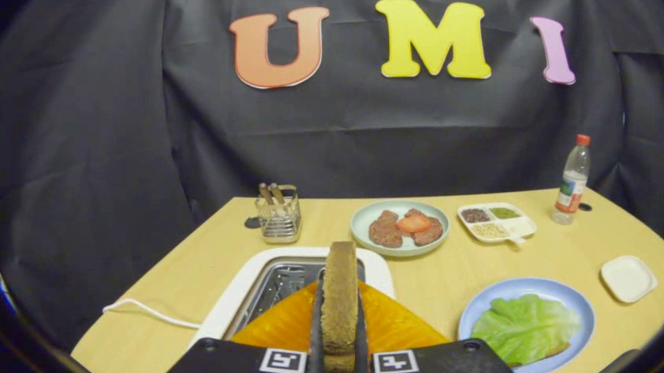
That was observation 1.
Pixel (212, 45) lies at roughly 62.8 cm from the camera.
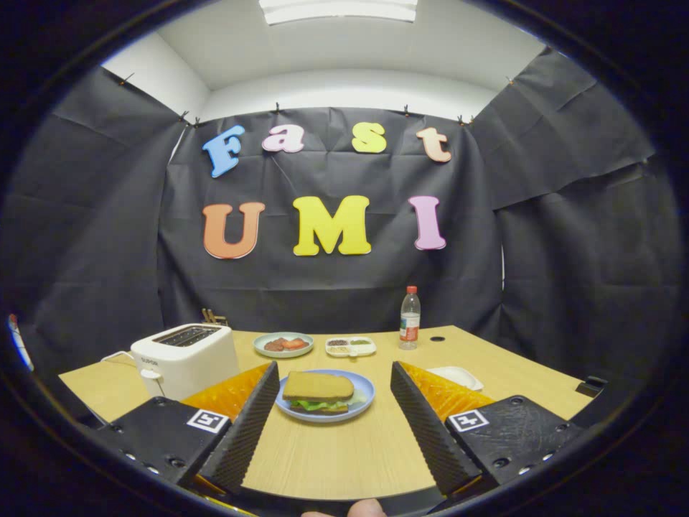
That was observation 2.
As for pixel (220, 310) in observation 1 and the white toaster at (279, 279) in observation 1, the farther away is the white toaster at (279, 279) in observation 1.
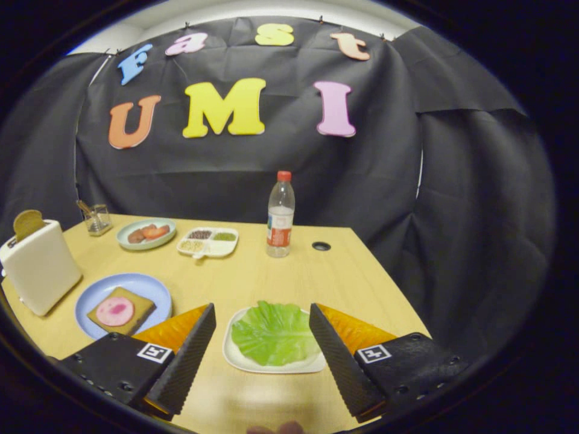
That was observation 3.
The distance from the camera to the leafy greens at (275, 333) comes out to 21.8 cm.
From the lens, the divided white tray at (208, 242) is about 49.9 cm away.
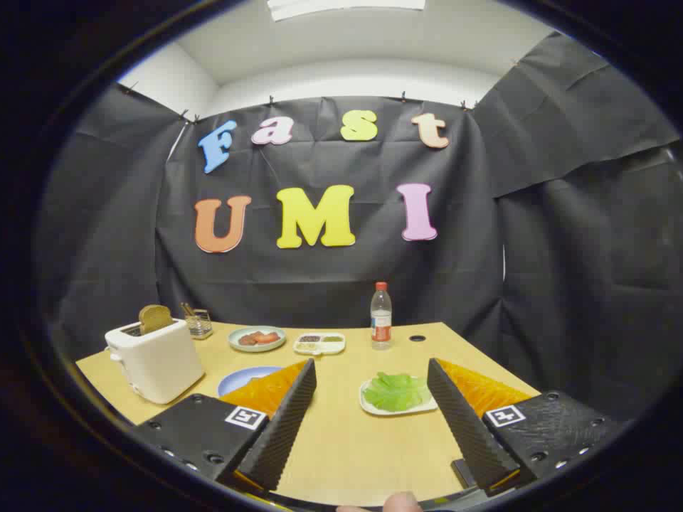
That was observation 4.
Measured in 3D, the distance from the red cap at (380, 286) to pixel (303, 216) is 56.6 cm.
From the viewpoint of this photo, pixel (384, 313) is 62.3 cm away.
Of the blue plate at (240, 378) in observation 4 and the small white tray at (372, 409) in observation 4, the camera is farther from the blue plate.
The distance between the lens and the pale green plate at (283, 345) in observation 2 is 69.0 cm.
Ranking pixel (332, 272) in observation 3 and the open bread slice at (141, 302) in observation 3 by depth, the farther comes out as pixel (332, 272) in observation 3.
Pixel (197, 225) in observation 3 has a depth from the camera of 64.2 cm.
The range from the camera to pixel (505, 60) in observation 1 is 57.8 cm.
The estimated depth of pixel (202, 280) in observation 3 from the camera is 35.7 cm.
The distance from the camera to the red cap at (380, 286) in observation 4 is 63.7 cm.
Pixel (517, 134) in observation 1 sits 66.4 cm from the camera.
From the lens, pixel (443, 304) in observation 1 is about 30.0 cm away.
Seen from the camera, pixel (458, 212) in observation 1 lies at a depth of 52.9 cm.
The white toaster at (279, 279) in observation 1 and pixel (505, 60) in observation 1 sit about 89.7 cm from each other.
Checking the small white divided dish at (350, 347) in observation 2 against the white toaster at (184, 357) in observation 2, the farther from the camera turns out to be the small white divided dish.
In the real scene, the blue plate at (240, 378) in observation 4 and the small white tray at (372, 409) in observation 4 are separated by 30.7 cm, point to point.
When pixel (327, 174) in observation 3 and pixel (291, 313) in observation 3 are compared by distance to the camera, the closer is pixel (291, 313) in observation 3.
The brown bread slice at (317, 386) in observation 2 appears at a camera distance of 35.8 cm.
